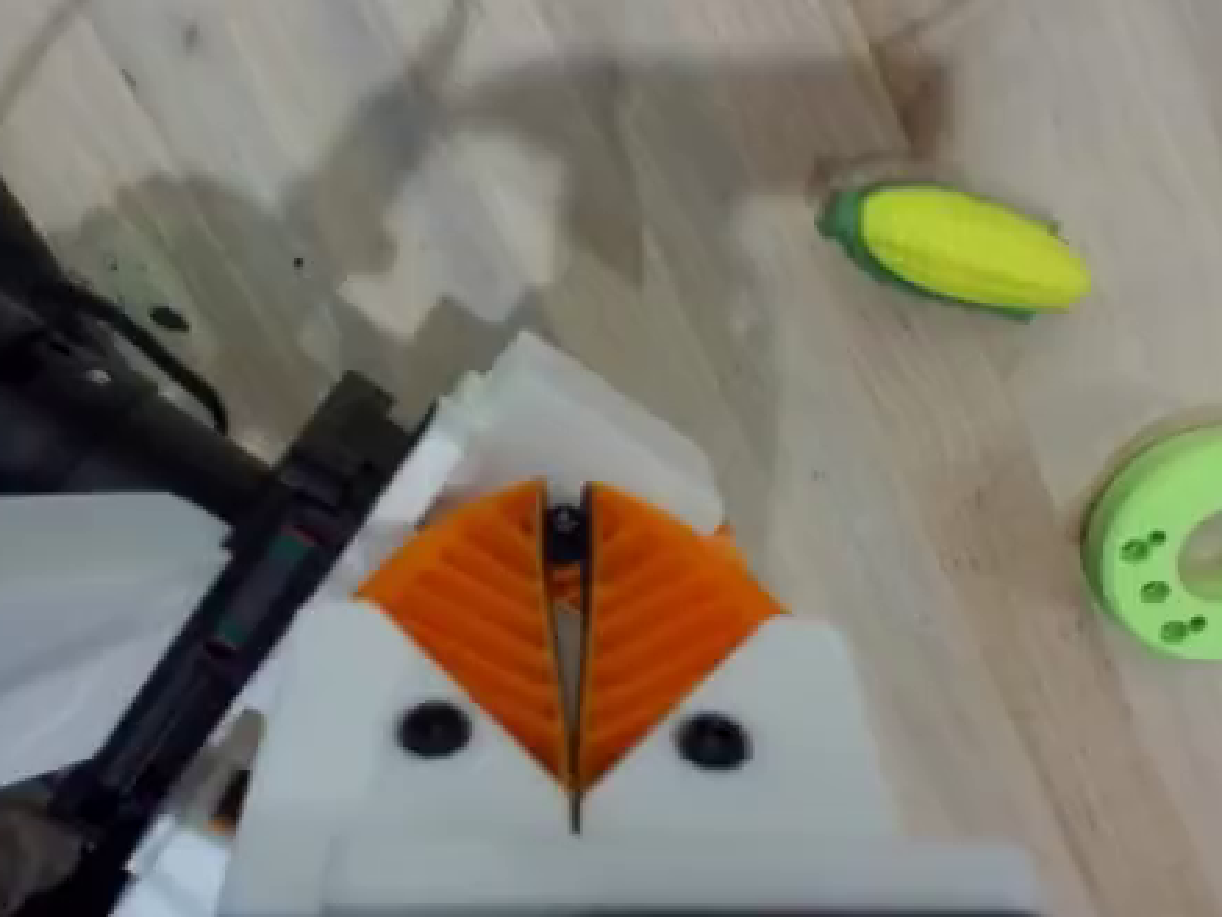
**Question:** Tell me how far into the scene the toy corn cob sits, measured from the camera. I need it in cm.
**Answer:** 33.0

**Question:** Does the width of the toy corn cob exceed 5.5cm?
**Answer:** No.

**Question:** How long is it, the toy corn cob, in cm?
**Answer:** 9.3

